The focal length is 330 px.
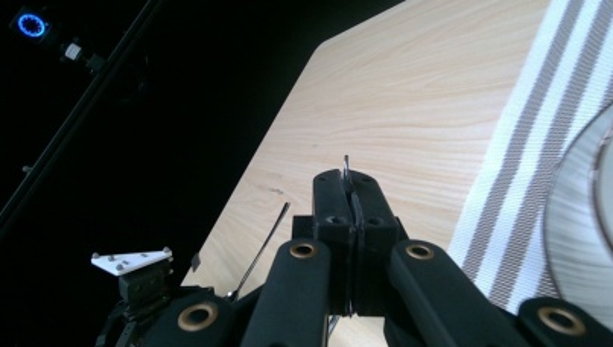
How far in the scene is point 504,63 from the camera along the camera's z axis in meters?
0.28

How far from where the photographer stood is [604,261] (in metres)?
0.15

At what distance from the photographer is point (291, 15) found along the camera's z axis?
1301mm

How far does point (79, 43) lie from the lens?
97.6cm

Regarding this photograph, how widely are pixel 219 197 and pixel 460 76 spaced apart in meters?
1.07

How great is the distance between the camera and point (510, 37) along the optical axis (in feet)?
0.94

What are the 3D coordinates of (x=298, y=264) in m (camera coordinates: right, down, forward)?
(-0.002, 0.019, 0.069)

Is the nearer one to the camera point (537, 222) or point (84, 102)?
point (537, 222)

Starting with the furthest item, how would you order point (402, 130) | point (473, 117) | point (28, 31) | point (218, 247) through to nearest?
point (28, 31)
point (218, 247)
point (402, 130)
point (473, 117)

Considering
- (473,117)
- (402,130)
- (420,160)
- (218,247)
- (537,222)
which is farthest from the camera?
(218,247)

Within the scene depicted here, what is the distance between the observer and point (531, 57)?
0.26 m

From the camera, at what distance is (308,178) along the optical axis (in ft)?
1.46

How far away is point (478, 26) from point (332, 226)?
33.7 centimetres

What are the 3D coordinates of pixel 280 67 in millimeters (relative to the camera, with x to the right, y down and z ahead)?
(-102, -420, 1310)

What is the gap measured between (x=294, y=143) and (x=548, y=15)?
1.179 feet

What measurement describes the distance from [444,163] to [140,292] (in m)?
0.35

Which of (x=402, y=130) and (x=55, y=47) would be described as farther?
(x=55, y=47)

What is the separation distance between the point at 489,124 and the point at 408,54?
7.31 inches

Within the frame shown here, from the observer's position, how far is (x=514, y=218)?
0.676 feet

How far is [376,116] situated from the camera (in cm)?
39.2

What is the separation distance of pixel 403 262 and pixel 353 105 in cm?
39.6

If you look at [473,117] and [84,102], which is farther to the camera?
[84,102]

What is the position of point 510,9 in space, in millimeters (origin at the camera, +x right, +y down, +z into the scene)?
(191, -153, 305)
